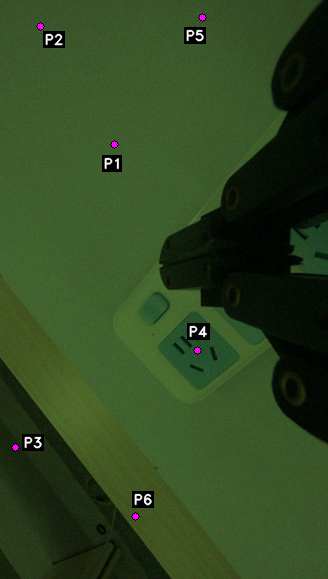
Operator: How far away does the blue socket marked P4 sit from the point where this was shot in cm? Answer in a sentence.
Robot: That's 16 cm.
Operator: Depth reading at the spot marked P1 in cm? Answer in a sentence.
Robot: The camera is 19 cm from the spot marked P1.
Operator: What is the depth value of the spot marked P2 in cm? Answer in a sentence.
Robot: It's roughly 19 cm from the lens.
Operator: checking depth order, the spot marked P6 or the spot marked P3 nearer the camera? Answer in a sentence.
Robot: That would be the spot marked P6.
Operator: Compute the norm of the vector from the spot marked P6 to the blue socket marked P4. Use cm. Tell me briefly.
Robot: Close to 23 cm.
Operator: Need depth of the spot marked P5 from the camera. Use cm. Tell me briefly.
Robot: Somewhere near 15 cm.
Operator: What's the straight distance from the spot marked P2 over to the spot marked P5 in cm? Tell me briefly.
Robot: About 11 cm.
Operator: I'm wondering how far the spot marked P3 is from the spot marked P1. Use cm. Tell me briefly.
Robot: Best guess: 158 cm.
